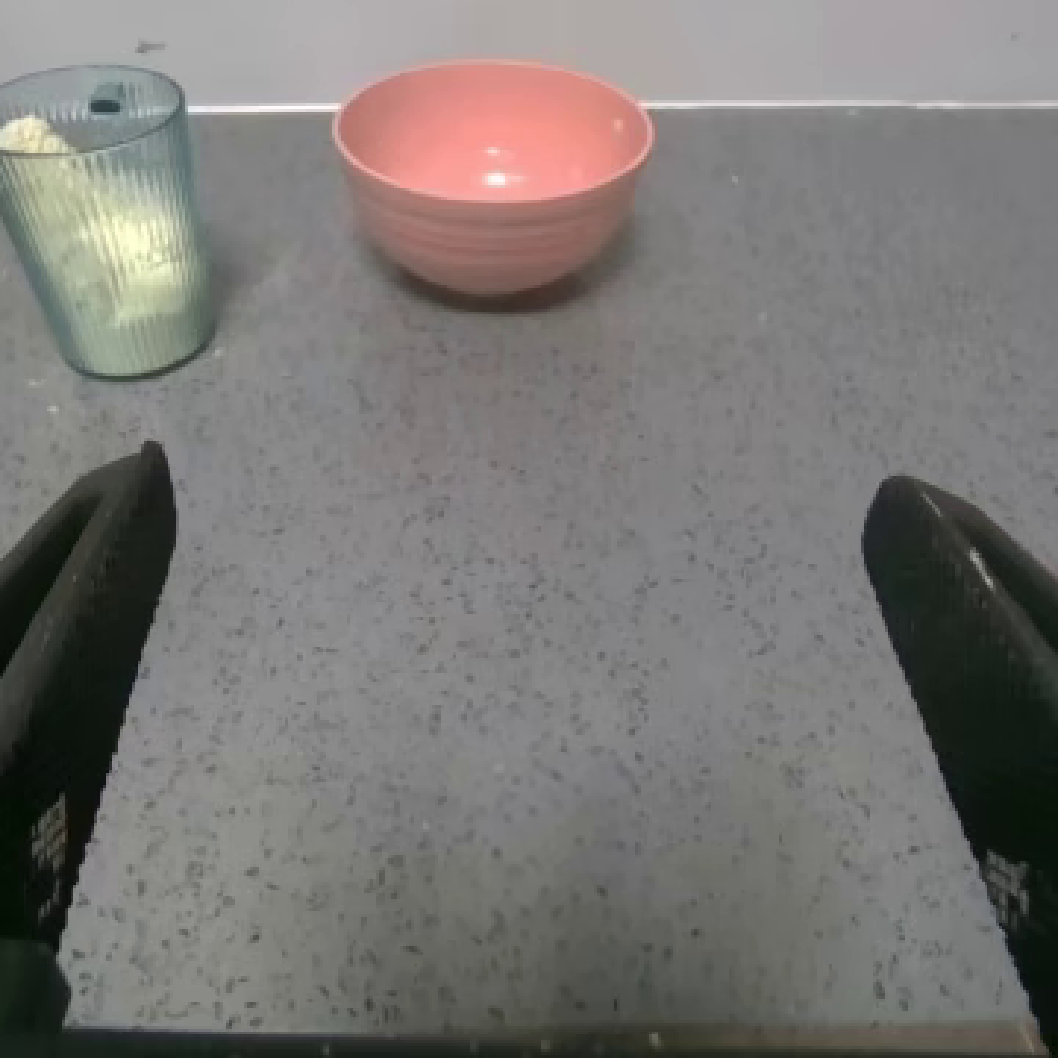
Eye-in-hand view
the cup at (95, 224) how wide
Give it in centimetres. 8 cm
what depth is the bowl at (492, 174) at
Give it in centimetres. 51 cm
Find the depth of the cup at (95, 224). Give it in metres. 0.37 m
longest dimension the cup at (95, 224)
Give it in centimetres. 14 cm
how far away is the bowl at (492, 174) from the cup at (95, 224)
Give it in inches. 9 in
